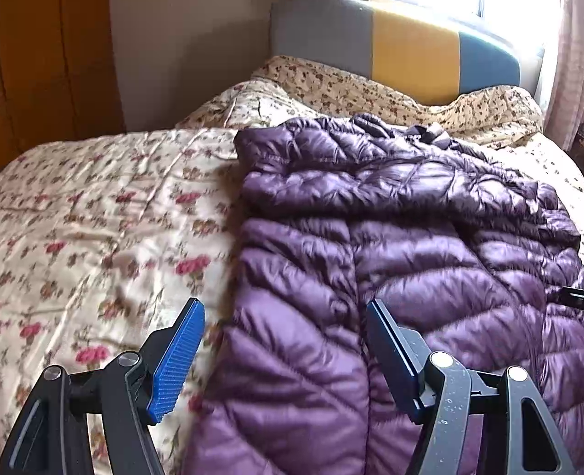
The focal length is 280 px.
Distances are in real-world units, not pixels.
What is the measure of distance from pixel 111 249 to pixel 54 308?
8.7cm

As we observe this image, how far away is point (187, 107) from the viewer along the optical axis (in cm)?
133.8

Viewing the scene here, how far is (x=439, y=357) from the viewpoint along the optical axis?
64 mm

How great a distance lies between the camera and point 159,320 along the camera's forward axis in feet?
0.625

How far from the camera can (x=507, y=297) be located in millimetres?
184

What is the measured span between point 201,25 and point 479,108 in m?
1.300

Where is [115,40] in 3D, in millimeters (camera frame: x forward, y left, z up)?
(1047, 960, 1080)

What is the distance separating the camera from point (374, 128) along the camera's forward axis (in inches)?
16.29

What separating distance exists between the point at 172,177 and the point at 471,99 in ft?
3.651

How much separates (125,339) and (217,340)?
0.239 ft

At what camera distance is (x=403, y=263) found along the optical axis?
8.43 inches

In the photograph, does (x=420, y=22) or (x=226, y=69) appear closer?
(x=420, y=22)

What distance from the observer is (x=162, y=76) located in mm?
1216

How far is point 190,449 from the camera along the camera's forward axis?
4.18 inches

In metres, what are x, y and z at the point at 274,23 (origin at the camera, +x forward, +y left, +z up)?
(0.827, 0.059, 0.783)

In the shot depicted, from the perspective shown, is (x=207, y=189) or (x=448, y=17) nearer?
(x=207, y=189)

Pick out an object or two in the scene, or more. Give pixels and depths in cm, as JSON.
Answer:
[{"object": "headboard", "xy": [396, 45], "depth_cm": 81.9}, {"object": "flowered quilt", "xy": [70, 228], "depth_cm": 27.0}]

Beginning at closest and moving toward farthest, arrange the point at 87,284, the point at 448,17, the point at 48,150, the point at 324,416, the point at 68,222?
the point at 324,416 → the point at 87,284 → the point at 68,222 → the point at 48,150 → the point at 448,17
